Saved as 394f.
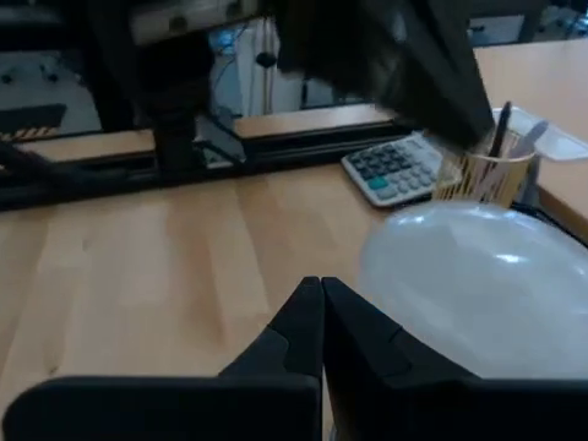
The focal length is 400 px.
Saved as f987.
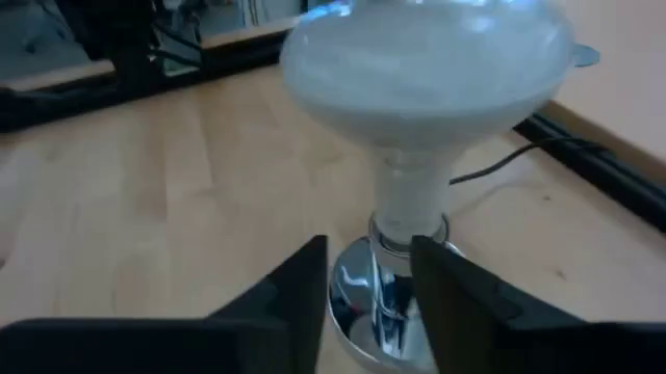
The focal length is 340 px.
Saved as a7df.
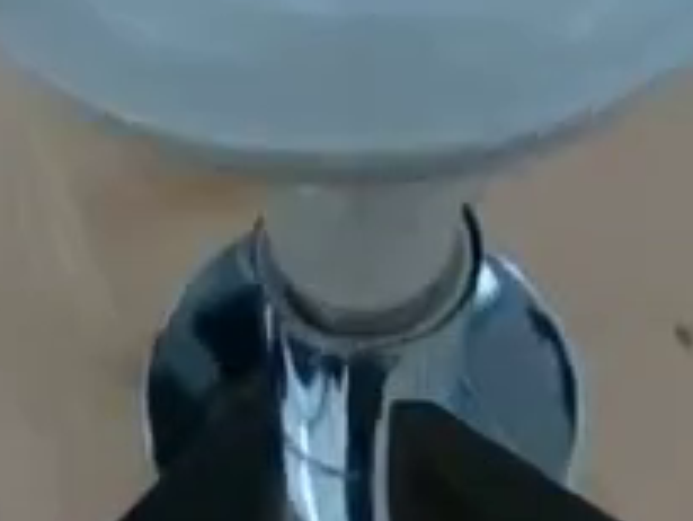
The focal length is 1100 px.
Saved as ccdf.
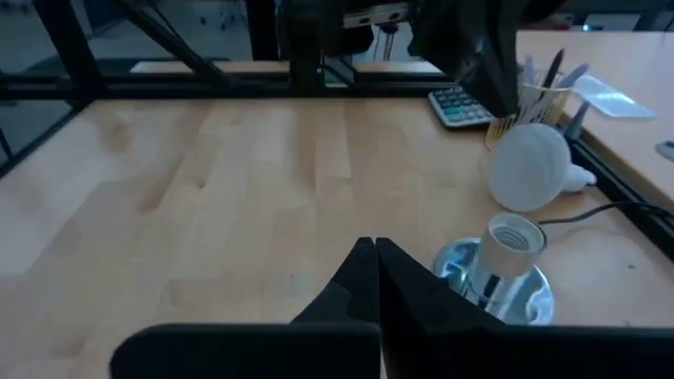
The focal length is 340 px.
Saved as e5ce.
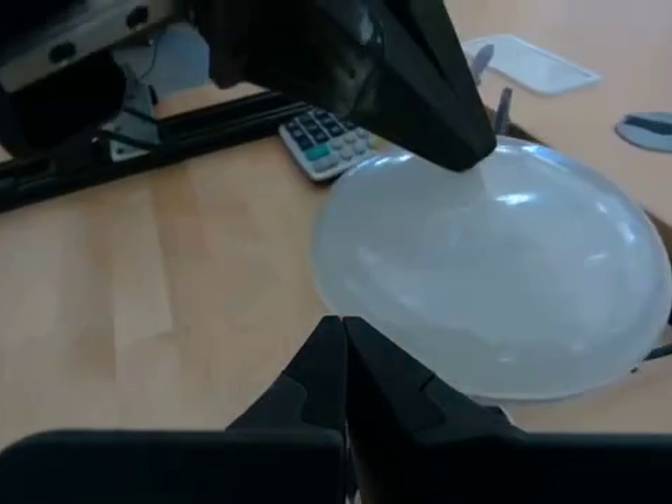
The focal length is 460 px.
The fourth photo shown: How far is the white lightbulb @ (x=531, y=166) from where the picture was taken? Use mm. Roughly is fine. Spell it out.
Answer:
three hundred fifty millimetres
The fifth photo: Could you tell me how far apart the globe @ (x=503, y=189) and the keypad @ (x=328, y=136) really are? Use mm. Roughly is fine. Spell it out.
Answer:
three hundred forty-one millimetres
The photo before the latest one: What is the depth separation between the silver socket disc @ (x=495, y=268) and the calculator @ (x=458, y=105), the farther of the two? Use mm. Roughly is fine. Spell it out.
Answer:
two hundred ninety millimetres
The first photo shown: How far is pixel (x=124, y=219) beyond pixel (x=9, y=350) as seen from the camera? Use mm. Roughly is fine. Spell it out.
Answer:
one hundred thirty-five millimetres
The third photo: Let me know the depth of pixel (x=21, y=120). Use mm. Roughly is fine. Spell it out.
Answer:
three hundred nine millimetres
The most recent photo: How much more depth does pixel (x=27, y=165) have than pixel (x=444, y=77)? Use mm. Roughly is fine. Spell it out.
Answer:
three hundred twenty-nine millimetres
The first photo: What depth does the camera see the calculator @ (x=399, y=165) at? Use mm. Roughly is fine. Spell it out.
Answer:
five hundred eight millimetres
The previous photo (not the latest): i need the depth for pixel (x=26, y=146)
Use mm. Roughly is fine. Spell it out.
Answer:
four hundred fifty-two millimetres
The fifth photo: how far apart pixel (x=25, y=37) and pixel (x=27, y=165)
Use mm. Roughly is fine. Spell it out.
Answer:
four hundred forty-two millimetres
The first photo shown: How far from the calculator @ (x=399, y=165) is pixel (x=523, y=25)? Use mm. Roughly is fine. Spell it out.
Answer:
two thousand four hundred seventy millimetres
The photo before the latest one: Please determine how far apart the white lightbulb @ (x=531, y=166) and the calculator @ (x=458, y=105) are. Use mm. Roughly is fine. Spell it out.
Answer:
two hundred twenty-one millimetres
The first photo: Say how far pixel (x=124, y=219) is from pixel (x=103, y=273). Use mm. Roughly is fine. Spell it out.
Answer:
eighty-five millimetres
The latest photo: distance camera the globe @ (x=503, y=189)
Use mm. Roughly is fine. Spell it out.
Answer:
one hundred forty-one millimetres
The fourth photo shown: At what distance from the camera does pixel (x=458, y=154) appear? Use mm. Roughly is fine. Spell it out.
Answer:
four hundred sixty-four millimetres
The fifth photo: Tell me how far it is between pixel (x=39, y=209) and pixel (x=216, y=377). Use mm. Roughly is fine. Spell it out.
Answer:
two hundred ninety-two millimetres
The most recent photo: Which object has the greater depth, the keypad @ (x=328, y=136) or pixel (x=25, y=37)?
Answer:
the keypad @ (x=328, y=136)
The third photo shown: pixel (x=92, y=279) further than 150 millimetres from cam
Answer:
yes
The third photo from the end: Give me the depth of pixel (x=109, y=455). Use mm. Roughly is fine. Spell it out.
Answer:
two hundred fifty-seven millimetres
